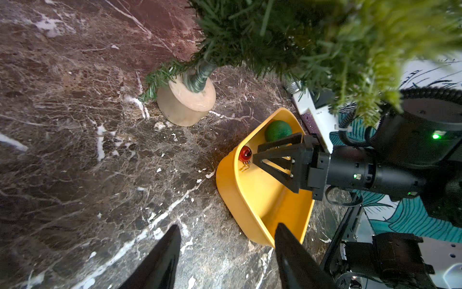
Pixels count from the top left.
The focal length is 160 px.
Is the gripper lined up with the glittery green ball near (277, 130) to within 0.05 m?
Nope.
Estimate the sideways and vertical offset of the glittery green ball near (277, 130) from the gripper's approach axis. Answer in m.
Right 0.103 m; down 0.044 m.
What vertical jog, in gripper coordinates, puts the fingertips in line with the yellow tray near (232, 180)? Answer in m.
Down 0.043 m.
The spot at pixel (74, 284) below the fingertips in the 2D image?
Yep.
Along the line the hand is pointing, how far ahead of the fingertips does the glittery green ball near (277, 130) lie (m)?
0.240 m.
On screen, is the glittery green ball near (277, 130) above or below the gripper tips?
Above.
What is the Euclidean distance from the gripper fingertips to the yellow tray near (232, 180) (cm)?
10.5 cm.
